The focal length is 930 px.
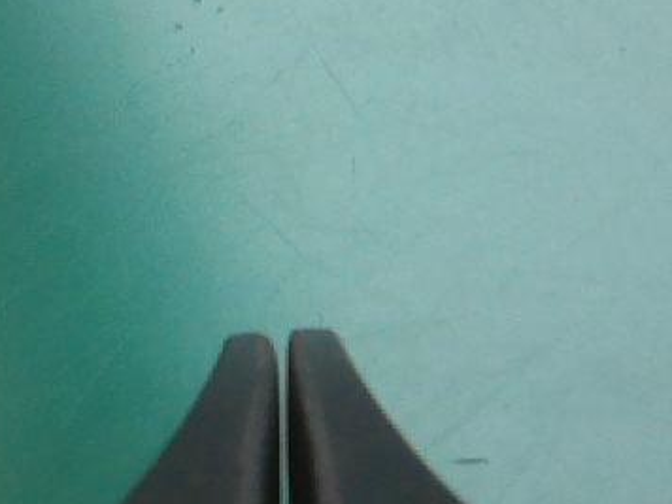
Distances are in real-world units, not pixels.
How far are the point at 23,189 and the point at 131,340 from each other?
6.9 cm

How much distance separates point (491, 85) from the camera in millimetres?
310

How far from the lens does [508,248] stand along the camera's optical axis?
286 mm

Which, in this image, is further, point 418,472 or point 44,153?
point 44,153

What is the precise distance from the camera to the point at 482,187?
0.295 meters

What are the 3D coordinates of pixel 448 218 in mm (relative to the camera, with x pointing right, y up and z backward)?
(35, 11, -292)

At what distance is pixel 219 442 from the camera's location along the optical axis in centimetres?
9.0

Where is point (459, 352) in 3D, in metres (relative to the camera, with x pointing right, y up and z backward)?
(0.035, -0.028, -0.275)

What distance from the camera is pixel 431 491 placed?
8.3 centimetres

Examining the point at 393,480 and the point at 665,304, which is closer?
the point at 393,480

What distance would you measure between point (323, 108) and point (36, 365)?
0.404 ft

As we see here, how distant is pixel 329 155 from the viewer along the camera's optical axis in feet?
0.998

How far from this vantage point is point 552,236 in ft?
0.940

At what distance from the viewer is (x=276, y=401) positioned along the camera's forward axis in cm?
10.1

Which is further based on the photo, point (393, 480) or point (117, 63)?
point (117, 63)

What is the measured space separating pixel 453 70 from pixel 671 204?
0.080 meters

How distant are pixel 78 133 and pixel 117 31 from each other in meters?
0.044

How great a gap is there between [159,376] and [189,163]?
72 mm

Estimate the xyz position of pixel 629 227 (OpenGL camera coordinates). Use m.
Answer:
(0.087, 0.008, -0.286)

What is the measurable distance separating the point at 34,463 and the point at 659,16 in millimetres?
243

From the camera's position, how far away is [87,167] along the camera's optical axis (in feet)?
1.019
